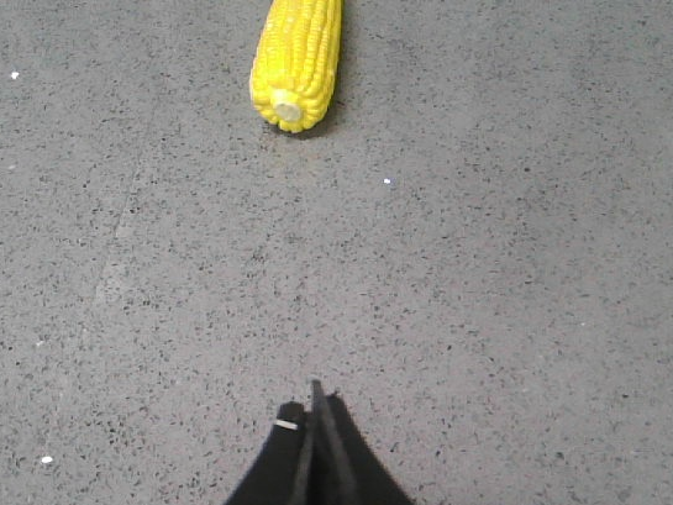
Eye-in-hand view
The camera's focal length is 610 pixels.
To land the fingertips on the corn @ (292, 77), translate the gripper 0.01 m to the left, 0.06 m up and 0.28 m forward.
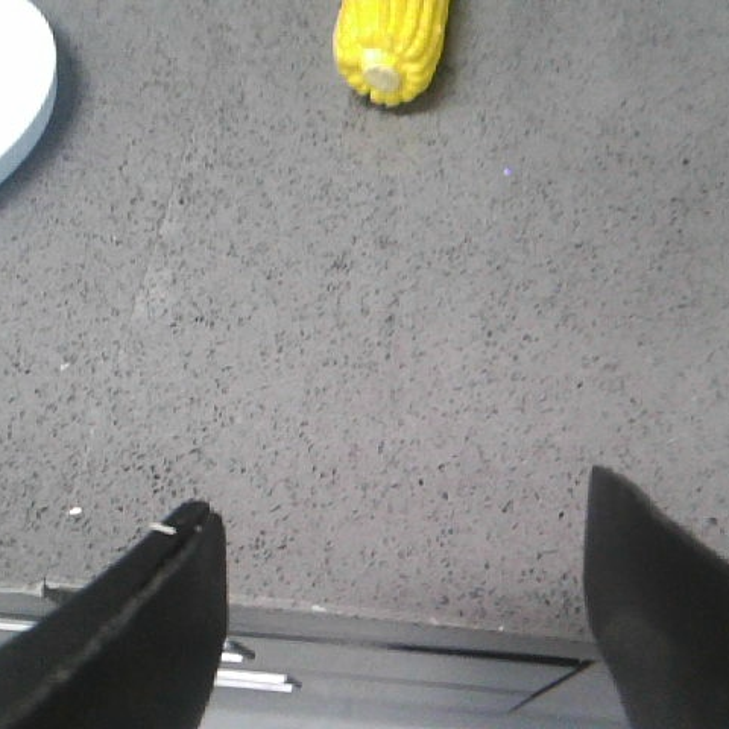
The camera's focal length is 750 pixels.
To land the fingertips on the corn @ (388, 41), translate the gripper 0.01 m to the left, 0.08 m up and 0.27 m forward.
